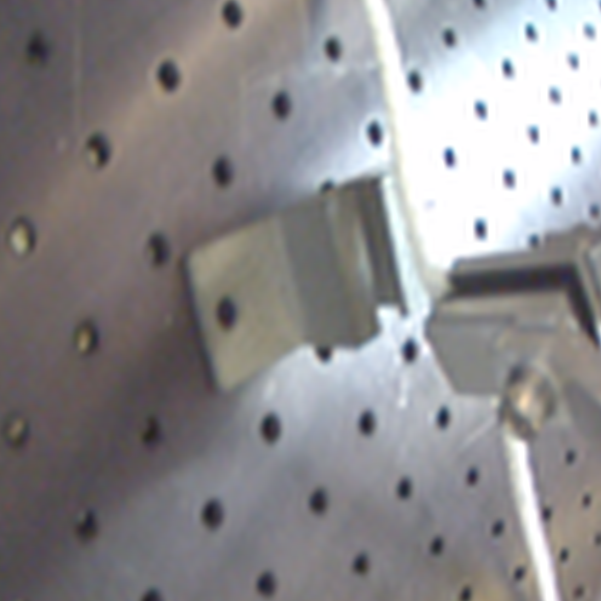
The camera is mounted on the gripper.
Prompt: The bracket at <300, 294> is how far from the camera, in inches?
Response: 6.5 inches.

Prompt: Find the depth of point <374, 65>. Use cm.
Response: 18.8 centimetres.

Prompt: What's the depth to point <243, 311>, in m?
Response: 0.160 metres.

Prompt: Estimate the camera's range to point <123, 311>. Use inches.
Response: 5.7 inches.

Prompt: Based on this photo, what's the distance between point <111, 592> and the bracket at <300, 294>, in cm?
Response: 7.8 centimetres.

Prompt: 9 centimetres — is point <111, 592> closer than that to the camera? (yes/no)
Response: No.

